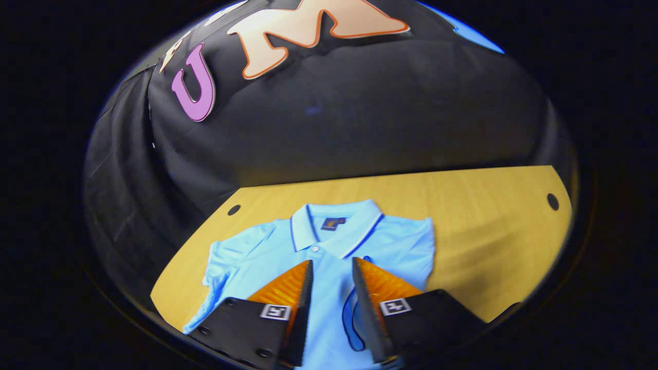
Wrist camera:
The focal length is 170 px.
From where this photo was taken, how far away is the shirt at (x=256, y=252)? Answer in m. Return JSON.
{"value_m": 0.273}
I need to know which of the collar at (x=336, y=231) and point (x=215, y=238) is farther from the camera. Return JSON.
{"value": "point (x=215, y=238)"}
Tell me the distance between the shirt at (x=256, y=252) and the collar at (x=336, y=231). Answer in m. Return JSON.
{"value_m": 0.163}
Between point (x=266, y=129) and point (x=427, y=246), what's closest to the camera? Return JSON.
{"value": "point (x=427, y=246)"}
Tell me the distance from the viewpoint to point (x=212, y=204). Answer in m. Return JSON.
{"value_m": 0.612}
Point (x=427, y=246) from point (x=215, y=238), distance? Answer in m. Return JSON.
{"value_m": 0.458}
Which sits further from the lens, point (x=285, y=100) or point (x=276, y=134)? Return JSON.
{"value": "point (x=276, y=134)"}
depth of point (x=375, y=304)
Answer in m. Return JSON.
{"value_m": 0.070}
